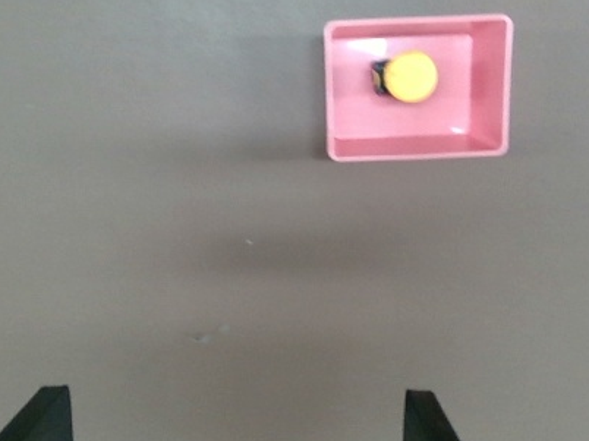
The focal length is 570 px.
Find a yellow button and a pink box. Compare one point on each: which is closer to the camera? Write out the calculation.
Yellow button: at (412, 75), depth ≈ 43.8 cm
Pink box: at (460, 122), depth ≈ 52.3 cm
Comparison: 43.8 < 52.3
Closer to the camera: yellow button
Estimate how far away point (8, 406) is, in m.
0.58
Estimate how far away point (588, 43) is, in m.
0.51
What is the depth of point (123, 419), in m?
0.58
